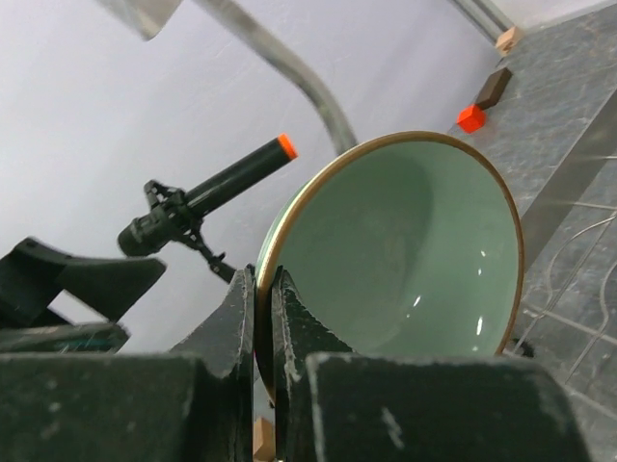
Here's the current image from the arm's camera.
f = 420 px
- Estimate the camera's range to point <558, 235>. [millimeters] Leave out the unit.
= 374
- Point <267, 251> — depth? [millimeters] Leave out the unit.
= 126
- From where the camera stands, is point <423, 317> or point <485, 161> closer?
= point <485, 161>
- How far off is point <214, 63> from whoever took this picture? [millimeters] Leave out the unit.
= 641
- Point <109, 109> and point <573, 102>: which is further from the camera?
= point <109, 109>
